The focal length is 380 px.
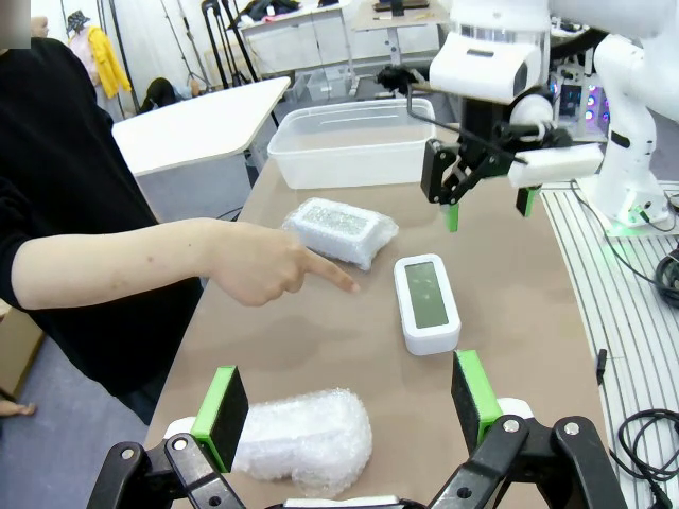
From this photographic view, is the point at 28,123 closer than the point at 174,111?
Yes

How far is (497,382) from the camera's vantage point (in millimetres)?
434

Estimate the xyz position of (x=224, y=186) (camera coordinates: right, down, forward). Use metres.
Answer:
(-0.859, -0.545, 2.690)

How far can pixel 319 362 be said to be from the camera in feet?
1.65

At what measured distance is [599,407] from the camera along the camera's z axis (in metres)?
0.37

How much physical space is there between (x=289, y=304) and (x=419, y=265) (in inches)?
8.03

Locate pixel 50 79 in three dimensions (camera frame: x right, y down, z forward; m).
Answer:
(-0.413, -0.258, 0.388)

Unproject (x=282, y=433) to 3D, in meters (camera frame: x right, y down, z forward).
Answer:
(-0.059, 0.171, 0.355)

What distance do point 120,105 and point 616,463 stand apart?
4.89m

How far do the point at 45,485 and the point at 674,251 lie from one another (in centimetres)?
250.6

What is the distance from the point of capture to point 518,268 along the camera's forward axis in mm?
550

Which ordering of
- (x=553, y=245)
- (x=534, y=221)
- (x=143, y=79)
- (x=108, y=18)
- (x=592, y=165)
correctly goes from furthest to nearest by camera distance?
(x=143, y=79) > (x=108, y=18) > (x=534, y=221) > (x=553, y=245) > (x=592, y=165)

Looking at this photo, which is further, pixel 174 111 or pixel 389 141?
pixel 174 111

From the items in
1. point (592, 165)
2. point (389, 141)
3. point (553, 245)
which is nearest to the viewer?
point (592, 165)

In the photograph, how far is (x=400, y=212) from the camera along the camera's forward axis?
68.7 cm

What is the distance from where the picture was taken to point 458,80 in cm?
24.1

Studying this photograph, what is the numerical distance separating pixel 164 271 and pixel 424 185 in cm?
27.7

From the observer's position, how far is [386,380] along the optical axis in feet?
1.53

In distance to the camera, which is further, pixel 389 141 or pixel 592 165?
pixel 389 141

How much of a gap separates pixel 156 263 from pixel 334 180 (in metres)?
0.46

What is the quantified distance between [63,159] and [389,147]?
54.0cm

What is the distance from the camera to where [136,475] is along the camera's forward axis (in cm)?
8.3

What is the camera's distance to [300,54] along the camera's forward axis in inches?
150.84
